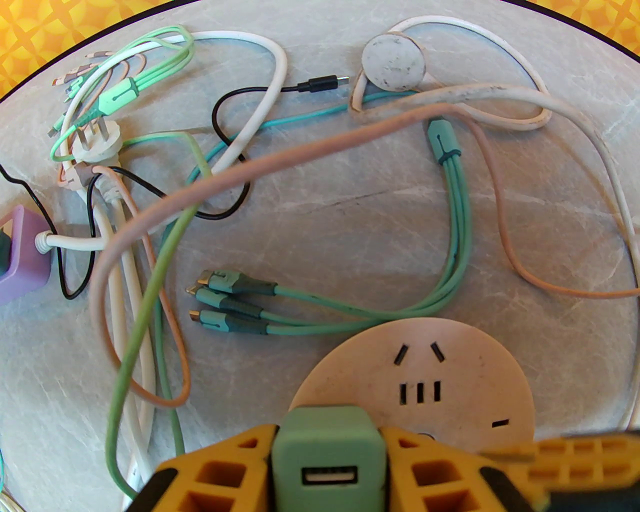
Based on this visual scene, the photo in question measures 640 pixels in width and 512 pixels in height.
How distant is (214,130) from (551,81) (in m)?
0.25

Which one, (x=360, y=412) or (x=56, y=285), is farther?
(x=56, y=285)

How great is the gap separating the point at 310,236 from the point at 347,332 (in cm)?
4.7

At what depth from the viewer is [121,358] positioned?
0.12 m

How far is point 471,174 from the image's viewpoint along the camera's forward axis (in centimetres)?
15.7

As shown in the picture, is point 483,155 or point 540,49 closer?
point 483,155

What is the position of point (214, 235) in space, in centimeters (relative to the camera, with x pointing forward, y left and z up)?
(15.7, 5.1, 1.5)

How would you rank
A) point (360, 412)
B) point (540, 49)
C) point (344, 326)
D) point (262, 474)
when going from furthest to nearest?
point (540, 49), point (344, 326), point (360, 412), point (262, 474)

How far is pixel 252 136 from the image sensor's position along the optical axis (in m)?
0.17

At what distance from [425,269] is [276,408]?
0.298 feet

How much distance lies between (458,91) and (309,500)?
192 millimetres

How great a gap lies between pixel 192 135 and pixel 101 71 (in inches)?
5.46

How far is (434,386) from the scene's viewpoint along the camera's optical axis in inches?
4.26

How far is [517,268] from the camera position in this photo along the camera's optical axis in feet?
0.47

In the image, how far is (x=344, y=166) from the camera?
0.531 feet

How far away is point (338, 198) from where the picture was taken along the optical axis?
158 mm

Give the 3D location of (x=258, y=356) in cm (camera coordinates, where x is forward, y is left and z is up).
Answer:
(14.3, 2.7, -3.9)

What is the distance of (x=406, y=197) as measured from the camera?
0.16 m

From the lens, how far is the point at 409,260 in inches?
5.87

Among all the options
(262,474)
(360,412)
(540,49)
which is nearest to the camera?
(262,474)

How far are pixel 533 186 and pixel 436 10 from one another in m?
0.17

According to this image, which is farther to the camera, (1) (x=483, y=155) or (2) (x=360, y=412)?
(1) (x=483, y=155)

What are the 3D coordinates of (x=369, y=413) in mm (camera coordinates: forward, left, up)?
(108, -17, -51)
